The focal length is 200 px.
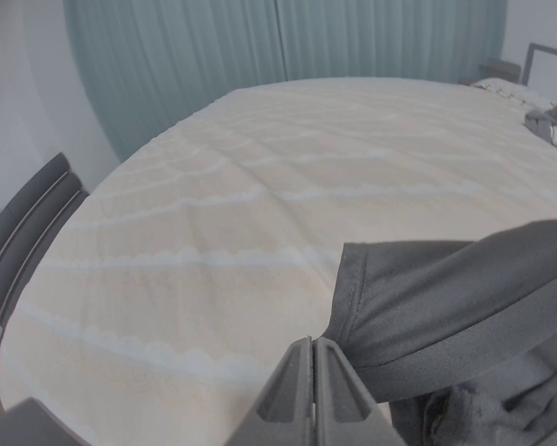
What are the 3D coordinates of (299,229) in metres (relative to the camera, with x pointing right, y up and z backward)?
(0.017, -0.005, -0.162)

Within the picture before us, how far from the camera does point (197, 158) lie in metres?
0.327

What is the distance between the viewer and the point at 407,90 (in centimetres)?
55.9

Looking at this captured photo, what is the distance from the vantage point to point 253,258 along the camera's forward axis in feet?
0.499

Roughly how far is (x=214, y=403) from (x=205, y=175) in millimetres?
255

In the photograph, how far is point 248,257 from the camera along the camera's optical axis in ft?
0.502

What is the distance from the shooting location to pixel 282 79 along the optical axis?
1.214 m

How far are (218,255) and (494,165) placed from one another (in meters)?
0.352

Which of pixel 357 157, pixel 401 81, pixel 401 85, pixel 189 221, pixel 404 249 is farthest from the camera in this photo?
pixel 401 81

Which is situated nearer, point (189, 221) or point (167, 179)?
point (189, 221)

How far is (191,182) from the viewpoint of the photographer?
0.267 metres

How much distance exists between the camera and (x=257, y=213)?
0.188m

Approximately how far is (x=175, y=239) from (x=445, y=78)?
1898mm

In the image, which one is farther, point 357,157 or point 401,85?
point 401,85

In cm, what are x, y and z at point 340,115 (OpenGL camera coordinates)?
(11.6, 21.5, -36.4)

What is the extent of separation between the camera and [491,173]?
0.546 ft

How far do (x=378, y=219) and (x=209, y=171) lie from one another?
8.91 inches

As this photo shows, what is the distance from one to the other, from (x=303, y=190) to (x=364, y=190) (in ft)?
0.194

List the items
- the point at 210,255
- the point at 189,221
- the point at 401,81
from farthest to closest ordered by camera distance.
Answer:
the point at 401,81 > the point at 189,221 > the point at 210,255

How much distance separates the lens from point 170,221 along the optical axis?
0.213 m

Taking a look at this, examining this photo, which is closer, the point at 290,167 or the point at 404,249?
the point at 404,249

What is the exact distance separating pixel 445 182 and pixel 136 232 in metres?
0.344

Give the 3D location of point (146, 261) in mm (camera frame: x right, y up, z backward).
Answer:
(-124, -33, -175)
